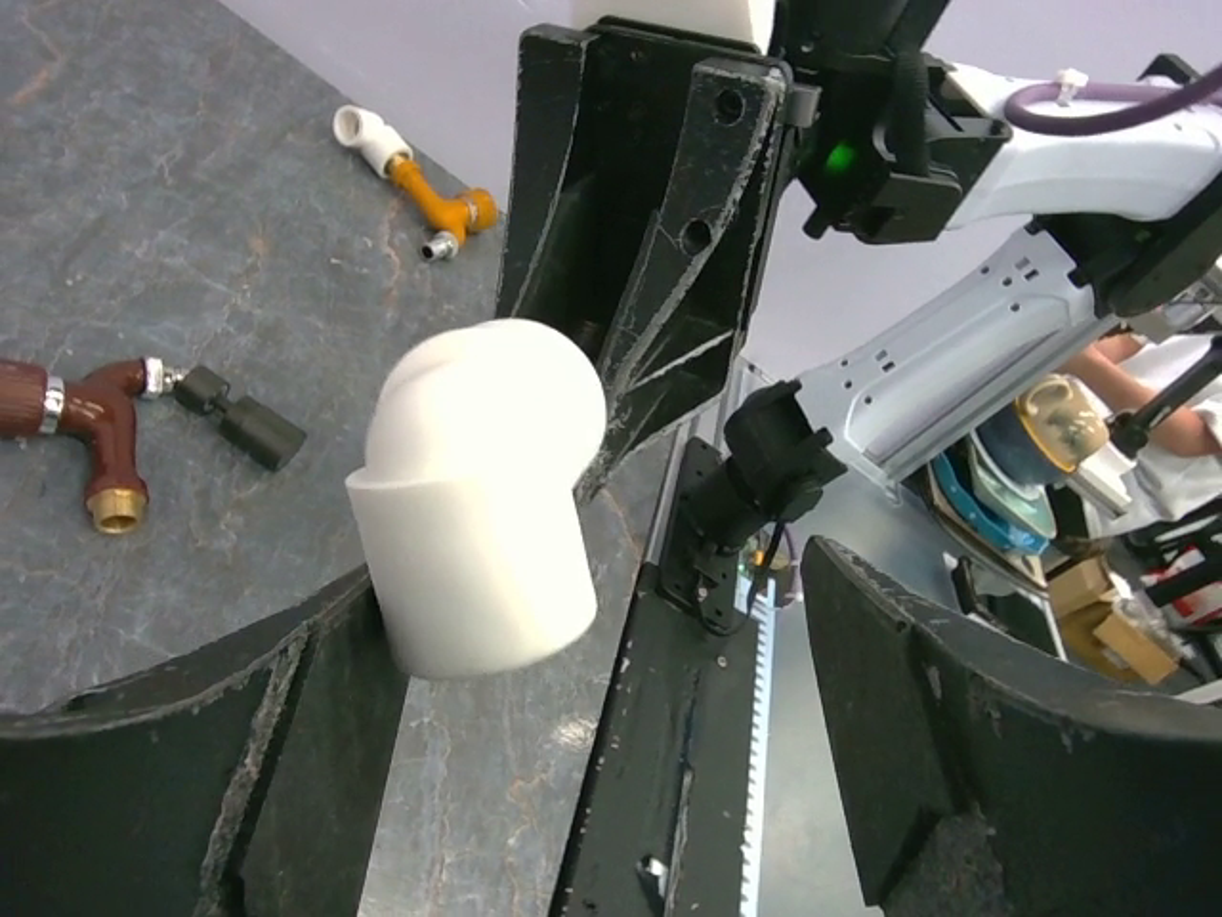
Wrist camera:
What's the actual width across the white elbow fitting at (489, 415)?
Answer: Just about 3.3 cm.
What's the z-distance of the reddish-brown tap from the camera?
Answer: It's about 37.6 cm away.
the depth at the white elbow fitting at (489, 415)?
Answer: Somewhere near 10.6 cm.
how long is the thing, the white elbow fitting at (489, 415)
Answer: Around 5.5 cm long.
